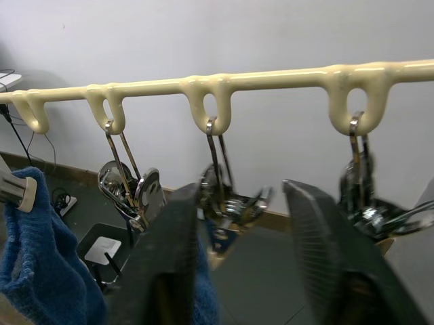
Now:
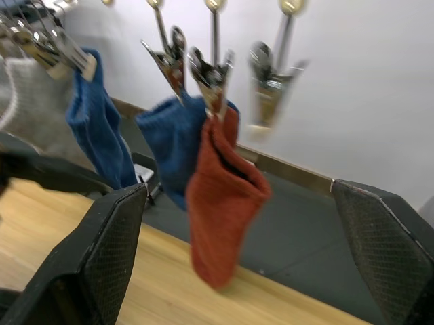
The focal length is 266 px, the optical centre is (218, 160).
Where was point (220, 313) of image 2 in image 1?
out of view
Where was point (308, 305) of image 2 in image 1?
out of view
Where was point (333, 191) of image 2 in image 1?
on the gripper
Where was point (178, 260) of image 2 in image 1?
out of view
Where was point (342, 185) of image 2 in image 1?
on the gripper
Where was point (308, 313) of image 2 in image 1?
out of view
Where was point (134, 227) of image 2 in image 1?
on the gripper
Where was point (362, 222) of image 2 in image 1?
on the gripper
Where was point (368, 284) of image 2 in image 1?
on the gripper
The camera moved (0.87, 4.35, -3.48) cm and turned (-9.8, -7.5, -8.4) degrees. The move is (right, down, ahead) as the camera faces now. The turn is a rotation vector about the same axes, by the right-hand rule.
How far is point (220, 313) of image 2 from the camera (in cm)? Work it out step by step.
Same point in image 1: out of view, so can't triangulate
Estimated depth ≈ 29.5 cm
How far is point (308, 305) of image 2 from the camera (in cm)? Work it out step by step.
Same point in image 1: out of view, so can't triangulate
Estimated depth ≈ 30.2 cm
